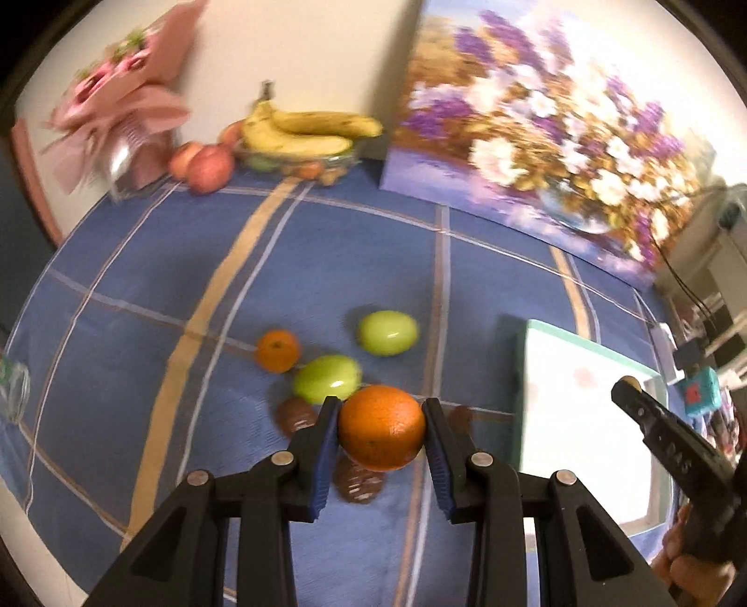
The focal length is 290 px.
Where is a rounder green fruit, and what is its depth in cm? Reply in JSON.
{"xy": [389, 333], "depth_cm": 23.1}
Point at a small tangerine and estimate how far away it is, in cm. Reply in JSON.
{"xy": [277, 350], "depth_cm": 21.3}
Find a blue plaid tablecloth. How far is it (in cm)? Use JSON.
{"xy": [164, 261], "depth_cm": 26.4}
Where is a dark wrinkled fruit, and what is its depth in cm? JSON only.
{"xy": [295, 415], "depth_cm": 18.8}
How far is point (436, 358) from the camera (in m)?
0.261
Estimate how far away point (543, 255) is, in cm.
37.7
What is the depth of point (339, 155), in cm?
33.7
